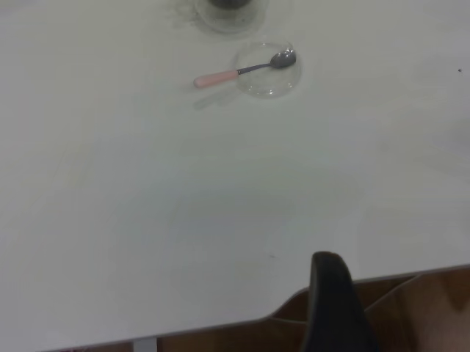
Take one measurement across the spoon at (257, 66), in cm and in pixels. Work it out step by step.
True size ≈ 13.5 cm
Edges: (196, 86), (295, 55)
Apparent size = √((295 - 196)² + (86 - 55)²) = 104 px
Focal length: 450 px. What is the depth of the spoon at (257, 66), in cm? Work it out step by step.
Distance from the camera = focal length · true size / apparent size = 450 · 13.5 / 104 = 58.4 cm
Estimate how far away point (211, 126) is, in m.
0.545
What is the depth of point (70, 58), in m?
0.594
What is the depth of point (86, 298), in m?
0.460
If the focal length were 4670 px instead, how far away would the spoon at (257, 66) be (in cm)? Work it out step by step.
Distance from the camera = focal length · true size / apparent size = 4670 · 13.5 / 104 = 606.2 cm
